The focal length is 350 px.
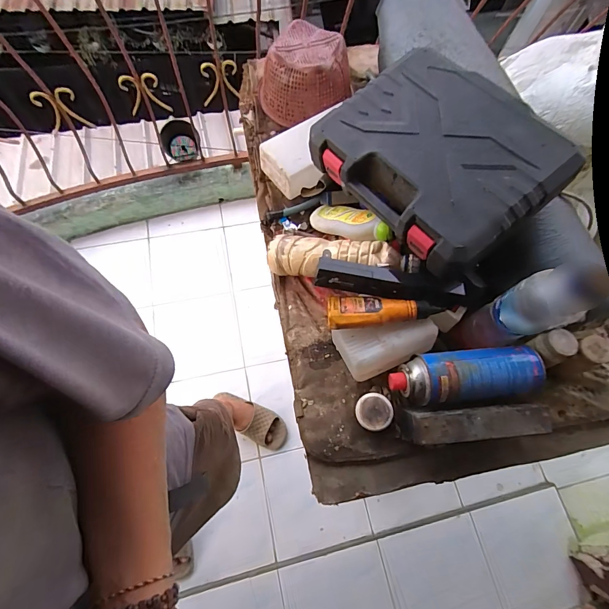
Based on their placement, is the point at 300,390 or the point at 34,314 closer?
the point at 34,314

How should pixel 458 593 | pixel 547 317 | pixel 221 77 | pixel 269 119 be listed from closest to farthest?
1. pixel 547 317
2. pixel 269 119
3. pixel 458 593
4. pixel 221 77

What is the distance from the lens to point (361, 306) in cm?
46.7

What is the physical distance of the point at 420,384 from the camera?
450 millimetres

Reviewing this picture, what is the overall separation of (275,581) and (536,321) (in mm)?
1055

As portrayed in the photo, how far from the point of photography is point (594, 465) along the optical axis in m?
1.231

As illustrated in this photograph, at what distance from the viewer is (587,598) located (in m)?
1.040

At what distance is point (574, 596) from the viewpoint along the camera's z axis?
1037 mm

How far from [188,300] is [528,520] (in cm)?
132.8

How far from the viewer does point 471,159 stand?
18.69 inches

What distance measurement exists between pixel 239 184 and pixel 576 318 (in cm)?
130.2

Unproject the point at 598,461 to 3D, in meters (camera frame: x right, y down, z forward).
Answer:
(1.038, 0.553, 1.242)

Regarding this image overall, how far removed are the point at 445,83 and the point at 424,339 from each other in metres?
0.375

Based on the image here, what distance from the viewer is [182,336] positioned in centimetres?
129.5

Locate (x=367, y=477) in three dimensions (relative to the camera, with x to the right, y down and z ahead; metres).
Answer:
(0.085, 0.234, 0.478)

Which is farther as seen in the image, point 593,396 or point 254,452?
point 254,452

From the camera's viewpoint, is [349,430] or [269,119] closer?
[349,430]

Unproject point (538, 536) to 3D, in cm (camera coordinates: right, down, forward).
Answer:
(68.6, 68.1, 103.4)

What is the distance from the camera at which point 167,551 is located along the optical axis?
0.265 metres

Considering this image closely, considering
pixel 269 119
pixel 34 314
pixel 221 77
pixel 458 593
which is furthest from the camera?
pixel 221 77

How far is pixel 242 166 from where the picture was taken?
1.427 m

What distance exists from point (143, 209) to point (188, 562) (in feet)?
4.064

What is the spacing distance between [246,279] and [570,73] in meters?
1.109
